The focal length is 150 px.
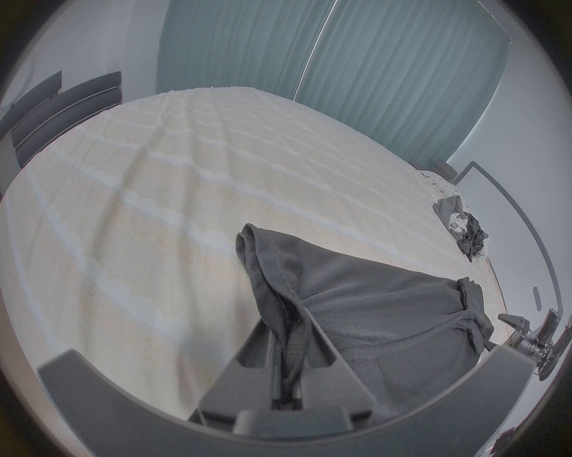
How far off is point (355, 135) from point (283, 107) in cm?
43.3

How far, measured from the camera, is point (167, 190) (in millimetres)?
134

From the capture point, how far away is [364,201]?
0.848 feet

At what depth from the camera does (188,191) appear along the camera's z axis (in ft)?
0.465

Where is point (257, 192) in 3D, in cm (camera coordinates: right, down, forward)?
(-3.3, -4.3, 17.7)

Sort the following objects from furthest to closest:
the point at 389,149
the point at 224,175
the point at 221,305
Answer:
the point at 389,149 → the point at 224,175 → the point at 221,305

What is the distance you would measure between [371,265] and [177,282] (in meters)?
0.183

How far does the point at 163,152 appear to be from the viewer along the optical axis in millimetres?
164

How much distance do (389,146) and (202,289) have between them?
5.938 ft

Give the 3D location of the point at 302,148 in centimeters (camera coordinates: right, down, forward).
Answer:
(3.5, -17.3, 30.9)

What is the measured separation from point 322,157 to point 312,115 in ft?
1.899

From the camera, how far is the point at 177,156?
16.7 centimetres

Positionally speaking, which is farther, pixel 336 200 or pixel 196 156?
pixel 336 200

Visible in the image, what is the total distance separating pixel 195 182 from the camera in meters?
0.152

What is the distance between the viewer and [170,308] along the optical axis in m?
0.081

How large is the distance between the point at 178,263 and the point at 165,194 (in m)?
0.078

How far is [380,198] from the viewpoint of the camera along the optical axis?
0.295 meters

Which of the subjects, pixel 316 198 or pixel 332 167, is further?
pixel 332 167

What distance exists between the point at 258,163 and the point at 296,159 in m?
0.081

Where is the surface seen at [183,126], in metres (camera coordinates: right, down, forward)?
(-0.187, -0.188, 0.220)

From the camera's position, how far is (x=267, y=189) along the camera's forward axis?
185 millimetres

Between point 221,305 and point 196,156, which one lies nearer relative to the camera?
point 221,305

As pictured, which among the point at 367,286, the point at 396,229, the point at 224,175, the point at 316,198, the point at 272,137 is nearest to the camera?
the point at 367,286
